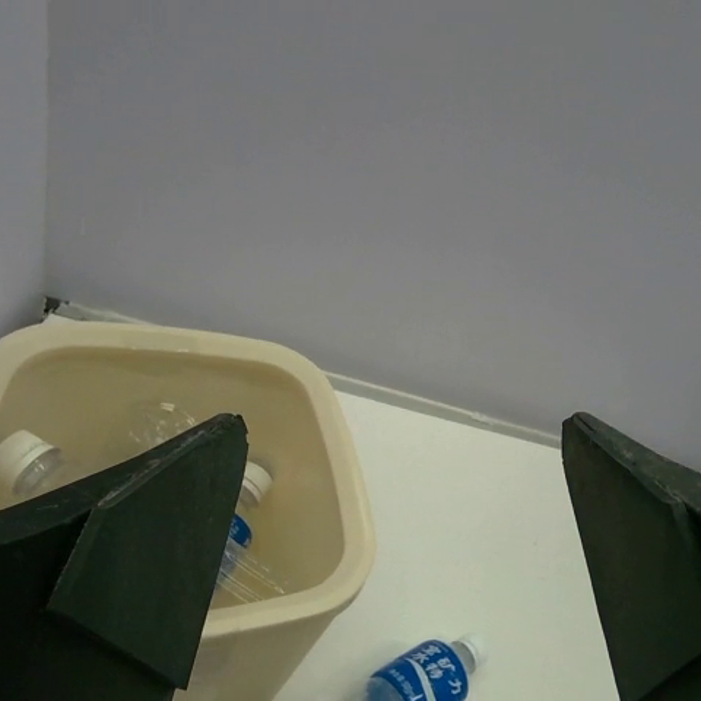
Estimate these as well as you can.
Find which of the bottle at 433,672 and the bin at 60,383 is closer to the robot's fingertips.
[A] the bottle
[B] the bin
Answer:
B
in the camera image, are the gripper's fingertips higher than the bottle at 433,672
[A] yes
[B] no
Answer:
A
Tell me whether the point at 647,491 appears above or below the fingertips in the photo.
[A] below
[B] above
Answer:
A
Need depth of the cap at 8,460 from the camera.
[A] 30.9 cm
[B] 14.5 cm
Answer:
A
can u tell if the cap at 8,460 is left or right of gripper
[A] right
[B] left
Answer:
B
